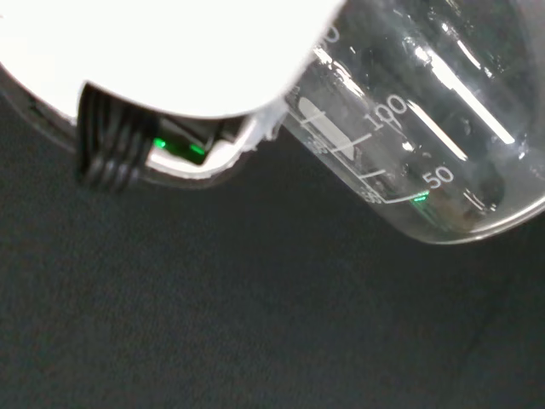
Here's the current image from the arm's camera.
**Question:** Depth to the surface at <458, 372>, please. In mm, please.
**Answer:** Roughly 339 millimeters

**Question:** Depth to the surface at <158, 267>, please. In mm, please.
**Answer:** Roughly 273 millimeters

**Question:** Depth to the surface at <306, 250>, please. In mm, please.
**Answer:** Roughly 298 millimeters

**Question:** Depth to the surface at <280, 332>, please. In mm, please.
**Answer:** Roughly 299 millimeters

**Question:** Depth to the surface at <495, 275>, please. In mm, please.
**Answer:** Roughly 339 millimeters

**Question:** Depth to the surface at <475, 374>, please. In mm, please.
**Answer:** Roughly 344 millimeters

